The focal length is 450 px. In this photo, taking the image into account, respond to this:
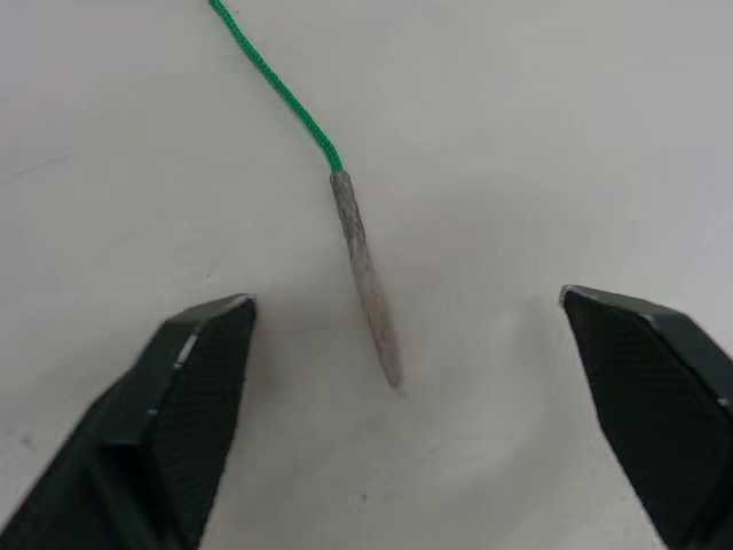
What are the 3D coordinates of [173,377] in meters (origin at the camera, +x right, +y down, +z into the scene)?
(-0.027, 0.015, 0.063)

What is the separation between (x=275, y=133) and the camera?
0.119 metres

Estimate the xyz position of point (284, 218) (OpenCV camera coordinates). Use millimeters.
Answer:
(-21, -13, 114)

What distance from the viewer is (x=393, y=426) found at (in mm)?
107

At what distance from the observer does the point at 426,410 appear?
110mm

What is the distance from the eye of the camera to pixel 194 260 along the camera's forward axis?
0.356 ft

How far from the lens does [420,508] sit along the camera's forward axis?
0.344 ft

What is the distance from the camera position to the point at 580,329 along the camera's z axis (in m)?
0.098

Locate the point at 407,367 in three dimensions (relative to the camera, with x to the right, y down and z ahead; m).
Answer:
(0.010, 0.024, 0.111)

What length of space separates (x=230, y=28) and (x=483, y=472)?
0.133 m

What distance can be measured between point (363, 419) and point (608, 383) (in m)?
0.053

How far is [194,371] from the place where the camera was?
0.223 feet

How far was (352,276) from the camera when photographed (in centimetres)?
11.4

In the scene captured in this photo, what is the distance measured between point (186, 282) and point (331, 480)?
0.057 m

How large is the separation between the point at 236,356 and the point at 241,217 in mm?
40

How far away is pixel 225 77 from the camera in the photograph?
0.120 m

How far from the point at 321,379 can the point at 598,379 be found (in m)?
0.060

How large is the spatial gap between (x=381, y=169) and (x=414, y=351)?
0.163 feet
